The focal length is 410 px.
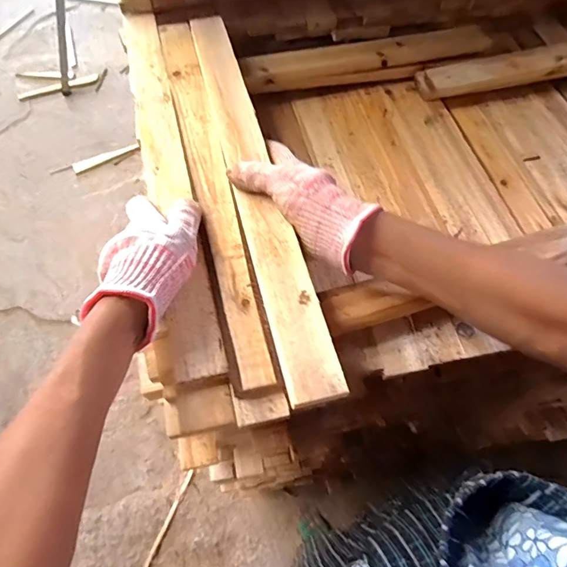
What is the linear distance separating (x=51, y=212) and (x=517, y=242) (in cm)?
187.0

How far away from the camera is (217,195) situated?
1.323 feet

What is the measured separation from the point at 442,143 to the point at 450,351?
11.48 inches

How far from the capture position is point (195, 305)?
1.121 feet

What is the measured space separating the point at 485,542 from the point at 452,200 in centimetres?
35.4

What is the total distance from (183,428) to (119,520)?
117.8 cm

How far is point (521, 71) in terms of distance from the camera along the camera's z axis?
1.878 ft

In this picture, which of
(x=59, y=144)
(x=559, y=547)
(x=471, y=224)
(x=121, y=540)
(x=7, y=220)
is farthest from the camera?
(x=59, y=144)

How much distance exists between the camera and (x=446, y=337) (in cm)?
41.9

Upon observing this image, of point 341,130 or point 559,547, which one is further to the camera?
point 341,130

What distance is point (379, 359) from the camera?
0.404 metres

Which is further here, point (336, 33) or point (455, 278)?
point (336, 33)

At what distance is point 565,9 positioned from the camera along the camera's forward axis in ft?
2.237

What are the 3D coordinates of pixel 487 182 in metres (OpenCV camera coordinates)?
(0.252, -0.125, 0.523)

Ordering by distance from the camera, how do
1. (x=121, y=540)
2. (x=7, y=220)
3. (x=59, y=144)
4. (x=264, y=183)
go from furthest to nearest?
(x=59, y=144) → (x=7, y=220) → (x=121, y=540) → (x=264, y=183)

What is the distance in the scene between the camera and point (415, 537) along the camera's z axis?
0.326 m

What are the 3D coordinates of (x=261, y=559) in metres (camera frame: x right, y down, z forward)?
(-0.067, 0.804, 1.180)

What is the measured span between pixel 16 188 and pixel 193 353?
1.962 m

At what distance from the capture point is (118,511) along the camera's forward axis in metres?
1.233

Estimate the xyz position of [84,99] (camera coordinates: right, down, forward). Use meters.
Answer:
(-1.054, -0.972, 2.120)

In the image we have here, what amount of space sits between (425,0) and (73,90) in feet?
6.960

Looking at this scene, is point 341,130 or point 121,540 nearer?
point 341,130

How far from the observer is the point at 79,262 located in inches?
65.78
